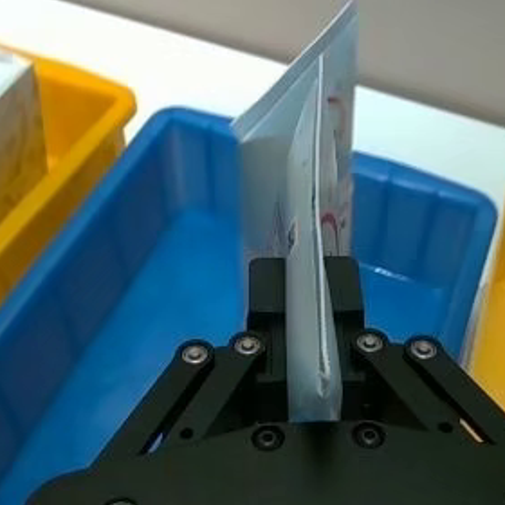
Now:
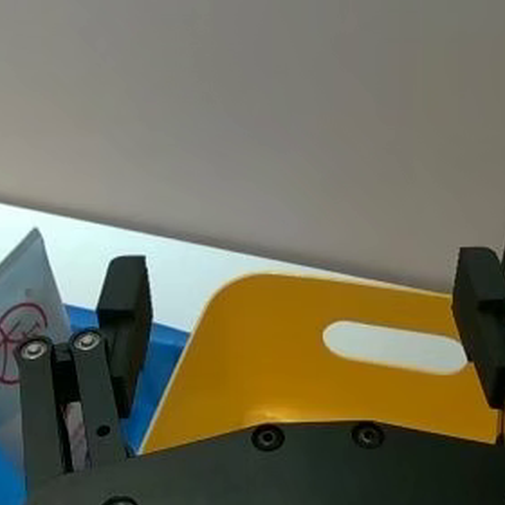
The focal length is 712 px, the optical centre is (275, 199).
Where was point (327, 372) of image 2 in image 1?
out of view
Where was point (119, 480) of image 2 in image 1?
on the gripper
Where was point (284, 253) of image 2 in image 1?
[502, 115]
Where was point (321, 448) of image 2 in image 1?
on the gripper
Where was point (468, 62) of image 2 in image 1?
out of view
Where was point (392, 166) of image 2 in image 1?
out of view
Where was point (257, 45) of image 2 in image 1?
out of view
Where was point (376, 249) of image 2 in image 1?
out of view
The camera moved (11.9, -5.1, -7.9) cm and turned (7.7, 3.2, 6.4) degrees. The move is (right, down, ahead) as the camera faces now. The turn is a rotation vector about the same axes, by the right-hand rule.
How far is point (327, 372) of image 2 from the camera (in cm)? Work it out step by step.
Same point in image 1: out of view, so can't triangulate
Depth by eye ≈ 43.0 cm
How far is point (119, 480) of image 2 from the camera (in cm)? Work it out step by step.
Same point in image 1: it moves with the camera, so can't triangulate
Depth by eye ≈ 11.3 cm
